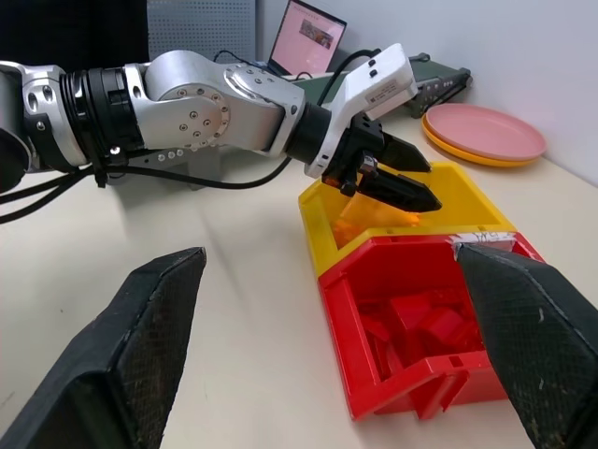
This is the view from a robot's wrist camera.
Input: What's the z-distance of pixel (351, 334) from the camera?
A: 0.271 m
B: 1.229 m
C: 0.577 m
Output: A
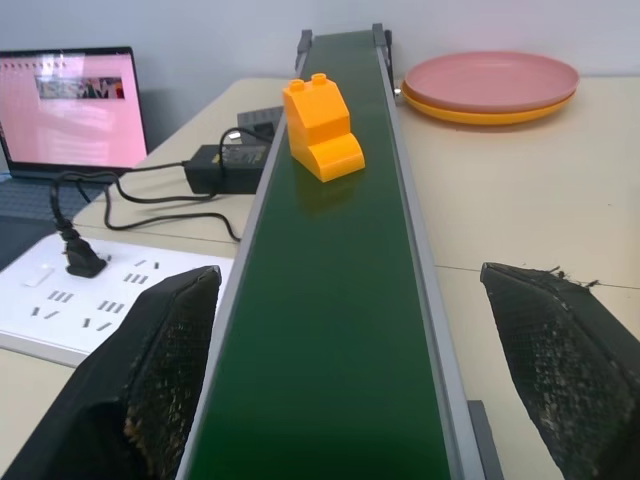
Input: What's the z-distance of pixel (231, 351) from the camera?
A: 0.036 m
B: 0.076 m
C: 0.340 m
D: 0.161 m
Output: D
